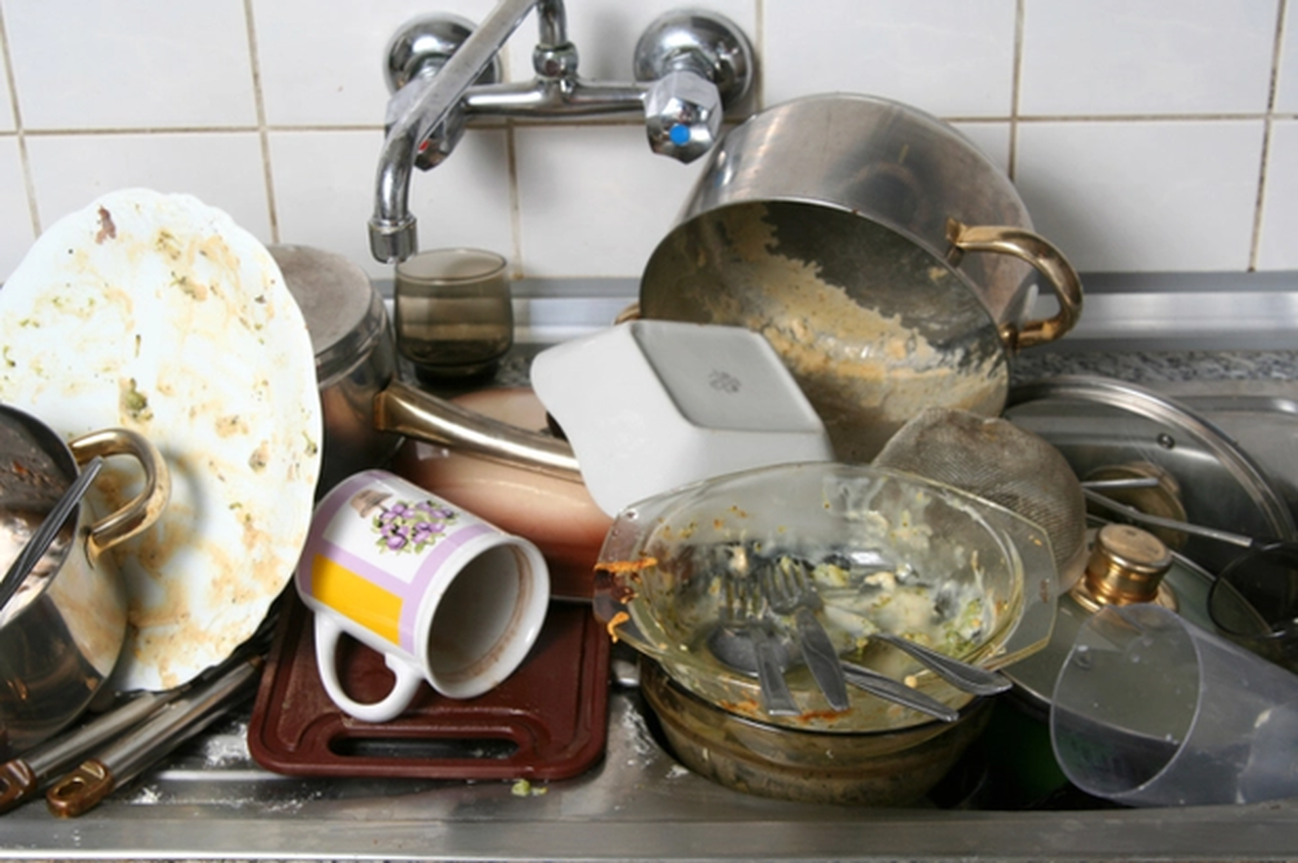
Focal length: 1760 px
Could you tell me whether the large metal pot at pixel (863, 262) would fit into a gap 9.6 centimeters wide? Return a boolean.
False
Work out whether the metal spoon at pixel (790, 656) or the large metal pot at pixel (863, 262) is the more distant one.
The large metal pot
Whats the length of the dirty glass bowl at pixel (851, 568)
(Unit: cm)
About 23.0 centimeters
